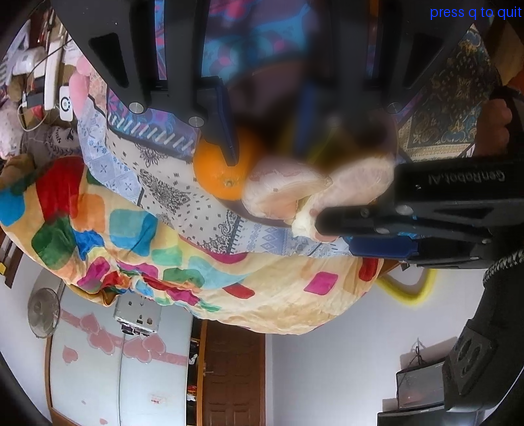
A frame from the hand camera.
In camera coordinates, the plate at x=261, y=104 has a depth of 14.9 centimetres.
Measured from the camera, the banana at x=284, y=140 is 15.2 centimetres away.
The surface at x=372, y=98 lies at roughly 6.2 centimetres from the camera.
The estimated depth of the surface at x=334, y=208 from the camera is 12.0 centimetres.
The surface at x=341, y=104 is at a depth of 6.3 centimetres.
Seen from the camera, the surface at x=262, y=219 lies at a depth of 24.7 centimetres.
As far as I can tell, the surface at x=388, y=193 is 7.3 centimetres from the camera.
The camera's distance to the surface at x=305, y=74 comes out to 12.3 centimetres.
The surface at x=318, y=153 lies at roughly 15.4 centimetres from the camera.
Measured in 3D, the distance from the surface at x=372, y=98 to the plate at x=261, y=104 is 10.7 centimetres.
